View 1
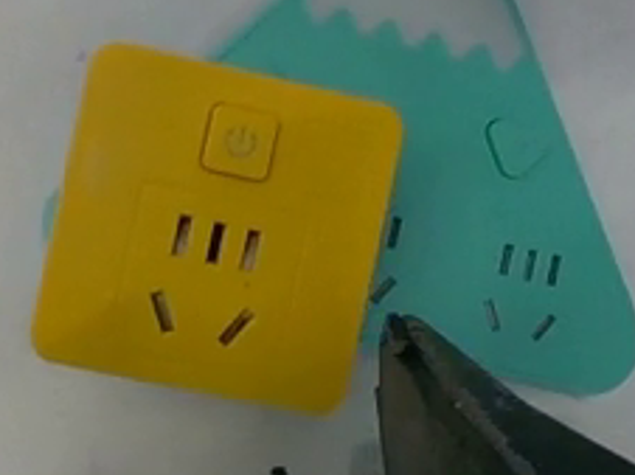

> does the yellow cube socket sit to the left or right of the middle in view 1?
Left
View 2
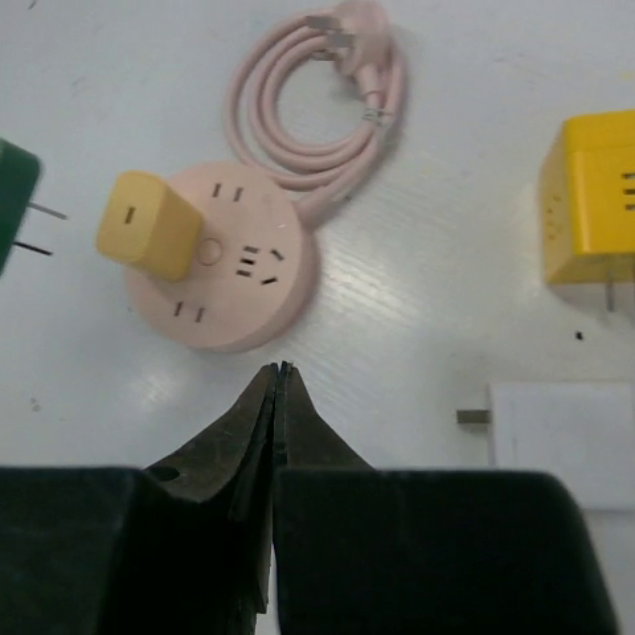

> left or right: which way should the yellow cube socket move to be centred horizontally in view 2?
Right
